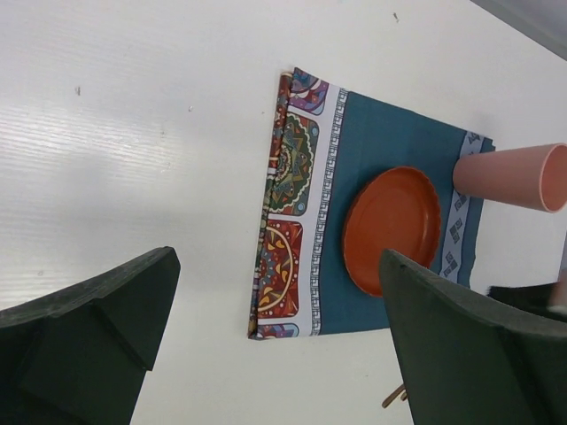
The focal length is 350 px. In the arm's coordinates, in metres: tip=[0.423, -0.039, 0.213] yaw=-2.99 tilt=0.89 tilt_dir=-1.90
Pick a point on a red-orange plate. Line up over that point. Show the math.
Red-orange plate: at (394, 214)
Going straight down, the gripper lands at: (175, 206)
Error right in the image ≈ 0.287 m
Error up in the image ≈ -0.024 m
Image right, in the arm's axes = (cos(yaw), sin(yaw)) = (cos(-2.99), sin(-2.99)) = (-0.989, -0.151)
Image up, in the arm's axes = (-sin(yaw), cos(yaw)) = (0.151, -0.989)
Move = error right · image right + error up · image up = 0.287 · (-0.989, -0.151) + (-0.024) · (0.151, -0.989) = (-0.287, -0.020) m
Goal = tip + move = (0.423, -0.039) + (-0.287, -0.020) = (0.136, -0.059) m
Distance to move = √((-0.287)² + (-0.020)²) = 0.288 m
Lined up already (within 0.02 m)? 0.288 ≥ 0.02, so no
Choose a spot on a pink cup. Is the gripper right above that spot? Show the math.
Pink cup: at (526, 177)
Going straight down, the gripper lands at: (175, 206)
Error right in the image ≈ 0.395 m
Error up in the image ≈ 0.029 m
Image right, in the arm's axes = (cos(yaw), sin(yaw)) = (cos(-2.99), sin(-2.99)) = (-0.989, -0.151)
Image up, in the arm's axes = (-sin(yaw), cos(yaw)) = (0.151, -0.989)
Move = error right · image right + error up · image up = 0.395 · (-0.989, -0.151) + 0.029 · (0.151, -0.989) = (-0.386, -0.088) m
Goal = tip + move = (0.423, -0.039) + (-0.386, -0.088) = (0.037, -0.127) m
Distance to move = √((-0.386)² + (-0.088)²) = 0.396 m
Lined up (within 0.02 m)? 0.396 ≥ 0.02, so no
